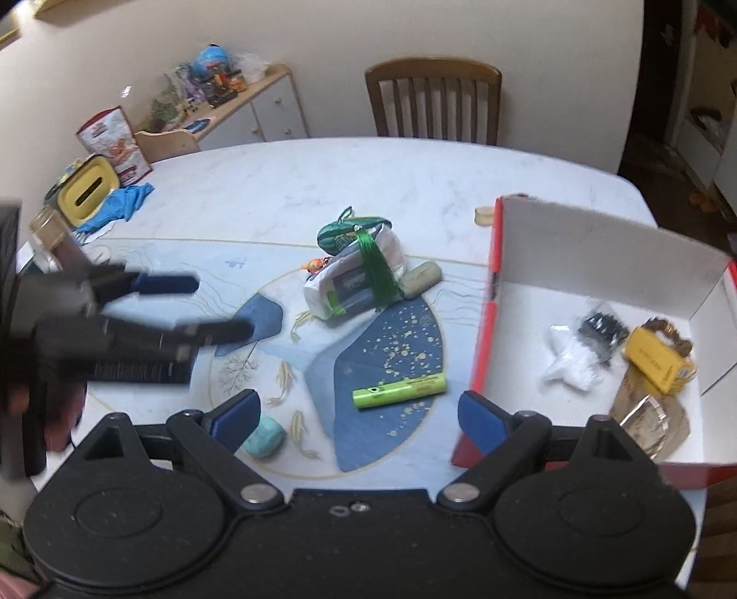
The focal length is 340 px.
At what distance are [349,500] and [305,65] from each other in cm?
118.2

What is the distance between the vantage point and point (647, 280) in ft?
0.870

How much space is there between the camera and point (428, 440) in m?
0.270

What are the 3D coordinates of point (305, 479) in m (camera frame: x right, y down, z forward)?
(-0.059, 0.135, 0.263)

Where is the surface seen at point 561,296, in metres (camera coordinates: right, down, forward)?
(0.190, -0.023, 0.310)

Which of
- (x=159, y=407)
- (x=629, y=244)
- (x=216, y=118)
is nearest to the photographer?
(x=629, y=244)

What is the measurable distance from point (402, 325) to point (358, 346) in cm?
4.8

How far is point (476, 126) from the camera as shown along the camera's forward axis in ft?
2.955

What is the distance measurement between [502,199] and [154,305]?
1.452 ft

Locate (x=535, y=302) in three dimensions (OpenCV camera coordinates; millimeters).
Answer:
(158, -17, 311)

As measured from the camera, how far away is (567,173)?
0.433 metres

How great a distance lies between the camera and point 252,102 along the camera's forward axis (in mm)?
813

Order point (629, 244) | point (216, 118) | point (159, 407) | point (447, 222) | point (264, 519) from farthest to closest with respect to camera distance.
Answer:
1. point (216, 118)
2. point (447, 222)
3. point (159, 407)
4. point (629, 244)
5. point (264, 519)

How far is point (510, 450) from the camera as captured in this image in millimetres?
72

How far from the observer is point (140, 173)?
616 mm

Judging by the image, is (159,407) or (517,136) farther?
(517,136)

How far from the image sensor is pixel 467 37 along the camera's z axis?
27.15 inches

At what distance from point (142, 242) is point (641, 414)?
71.7 centimetres

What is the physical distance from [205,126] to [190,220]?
421mm

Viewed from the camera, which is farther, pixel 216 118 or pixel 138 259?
pixel 216 118

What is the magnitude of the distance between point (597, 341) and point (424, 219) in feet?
0.816

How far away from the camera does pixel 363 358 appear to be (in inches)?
12.64

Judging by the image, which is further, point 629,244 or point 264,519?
point 629,244
